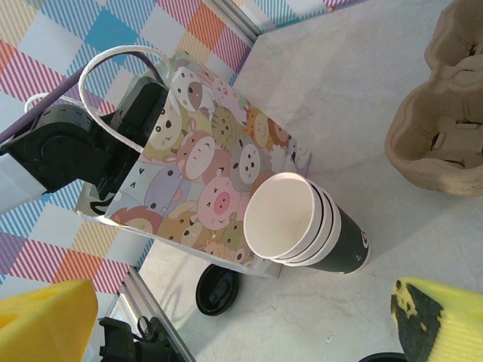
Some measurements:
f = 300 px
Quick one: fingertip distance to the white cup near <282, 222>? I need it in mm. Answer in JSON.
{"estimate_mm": 259}
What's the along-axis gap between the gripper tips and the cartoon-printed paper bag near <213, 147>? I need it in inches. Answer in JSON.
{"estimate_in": 9.9}
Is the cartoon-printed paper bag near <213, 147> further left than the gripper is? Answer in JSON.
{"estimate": true}
